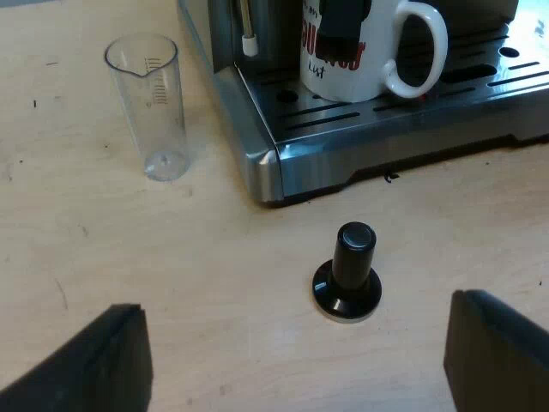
- larger camera distance the spot at pixel (225, 60) or the mug located at (377, 51): spot at pixel (225, 60)
- larger camera distance the spot at pixel (24, 53) or the spot at pixel (220, 19): spot at pixel (24, 53)
- larger camera distance the espresso machine located at (386, 137) or the spot at pixel (58, 96): spot at pixel (58, 96)
- larger camera distance the spot at pixel (509, 387) or the spot at pixel (256, 112): spot at pixel (256, 112)
- camera depth of the spot at pixel (417, 218) (m): 0.43
- real distance the espresso machine located at (386, 137) to the mug located at (377, 51) (m): 0.07
- the spot at pixel (220, 19) to the spot at pixel (417, 218) straight line (m): 0.23
